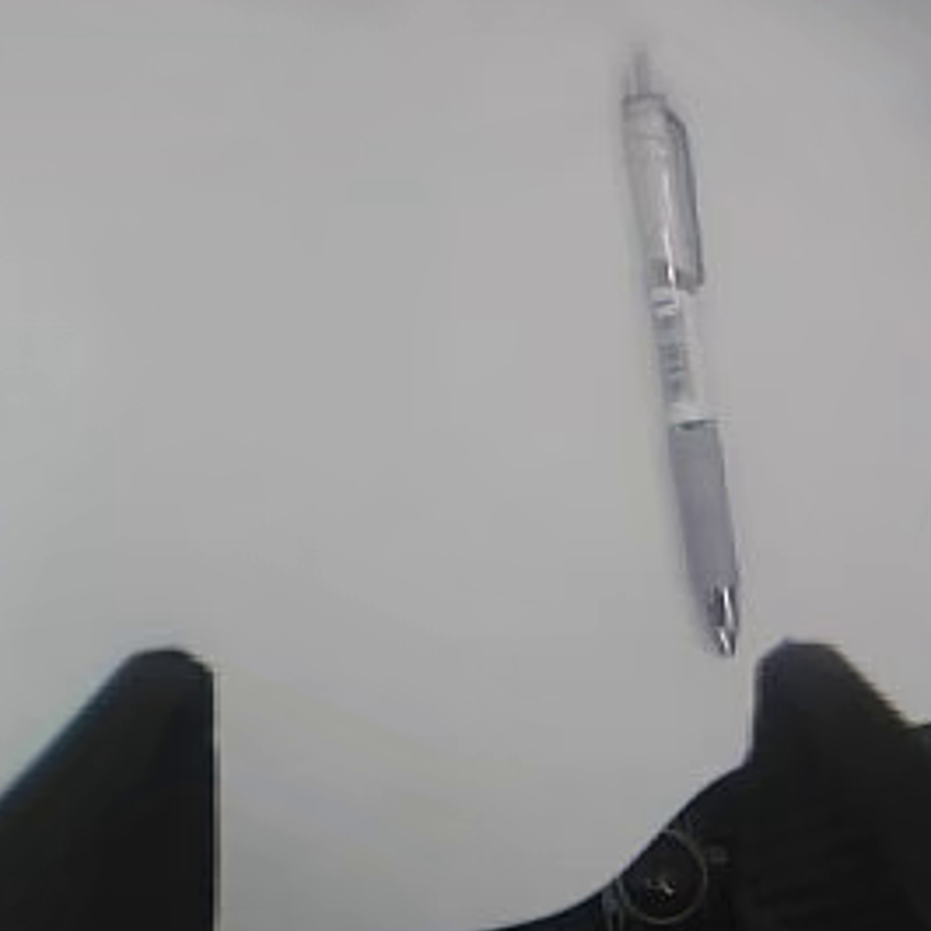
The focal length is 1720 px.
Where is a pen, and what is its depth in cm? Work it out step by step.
Location: (656, 145)
Edges: (645, 56), (729, 652)
Apparent size = √((729 - 645)² + (652 - 56)²) = 602 px
Actual size ≈ 14.9 cm
Distance = focal length × actual size / apparent size = 1720 × 14.9 / 602 = 42.6 cm
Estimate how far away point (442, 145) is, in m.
0.42
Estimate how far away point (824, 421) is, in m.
0.43
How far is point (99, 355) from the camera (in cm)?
39.4
